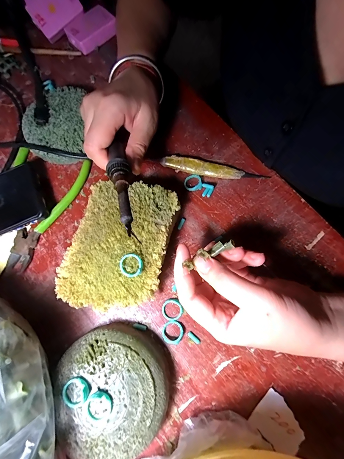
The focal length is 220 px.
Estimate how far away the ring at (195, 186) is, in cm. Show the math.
Edges: (183, 183), (202, 183)
True size ≈ 2.3 cm
Size in the image = 202 - 183 = 19 px
Distance from the camera = focal length · true size / size in the image = 220 · 2.3 / 19 = 26.6 cm
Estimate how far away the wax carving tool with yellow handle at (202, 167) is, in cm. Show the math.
Edges: (162, 157), (267, 178)
True size ≈ 13.1 cm
Size in the image = √((267 - 162)² + (178 - 157)²) = 107 px
Distance from the camera = focal length · true size / size in the image = 220 · 13.1 / 107 = 26.9 cm
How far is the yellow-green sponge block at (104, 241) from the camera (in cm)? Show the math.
Edges: (136, 181), (100, 312)
True size ≈ 14.4 cm
Size in the image = √((136 - 100)² + (312 - 181)²) = 136 px
Distance from the camera = focal length · true size / size in the image = 220 · 14.4 / 136 = 23.3 cm
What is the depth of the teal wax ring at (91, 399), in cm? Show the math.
Edges: (98, 389), (98, 420)
True size ≈ 2.6 cm
Size in the image = 420 - 389 = 31 px
Distance from the camera = focal length · true size / size in the image = 220 · 2.6 / 31 = 18.5 cm
